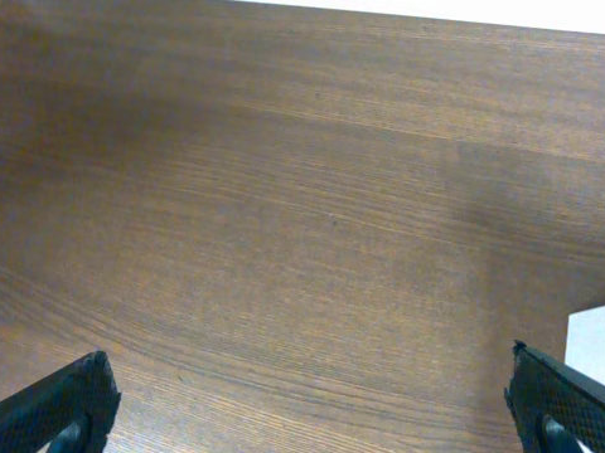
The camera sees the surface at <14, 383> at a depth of 0.387 metres.
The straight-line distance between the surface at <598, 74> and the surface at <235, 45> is 0.385 metres.
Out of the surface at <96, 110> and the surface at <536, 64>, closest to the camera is the surface at <536, 64>.
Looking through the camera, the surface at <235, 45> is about 0.478 metres away.
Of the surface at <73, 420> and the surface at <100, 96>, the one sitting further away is the surface at <100, 96>.
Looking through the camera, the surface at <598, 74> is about 0.390 metres away.
